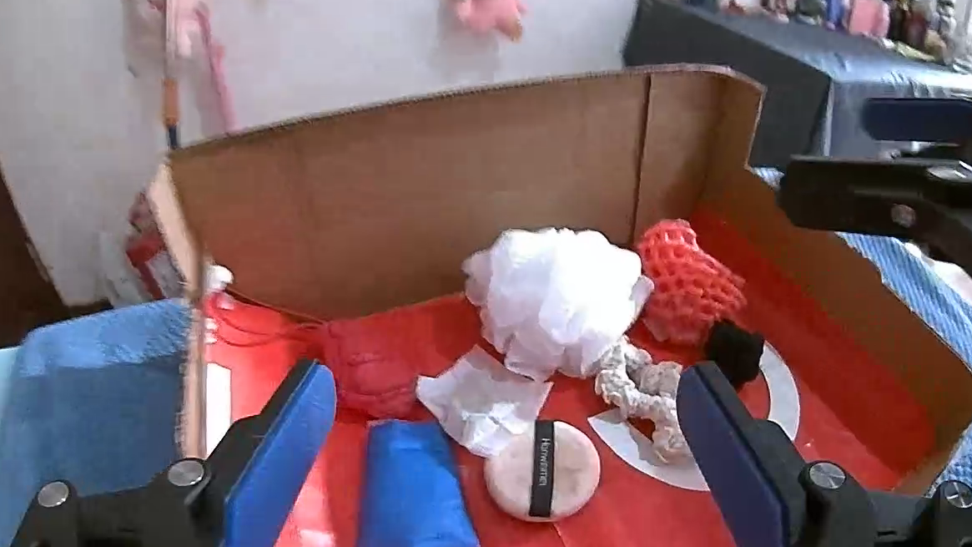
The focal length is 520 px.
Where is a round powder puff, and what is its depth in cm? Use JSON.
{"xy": [509, 471], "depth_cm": 22.0}
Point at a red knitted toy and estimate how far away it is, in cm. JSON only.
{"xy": [695, 294], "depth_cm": 28.2}
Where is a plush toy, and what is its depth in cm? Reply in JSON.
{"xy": [491, 3], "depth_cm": 108.4}
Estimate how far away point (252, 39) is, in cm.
102.1
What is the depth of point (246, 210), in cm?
25.1
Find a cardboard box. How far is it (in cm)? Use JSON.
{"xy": [342, 215], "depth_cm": 27.5}
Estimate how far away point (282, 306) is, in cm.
29.0
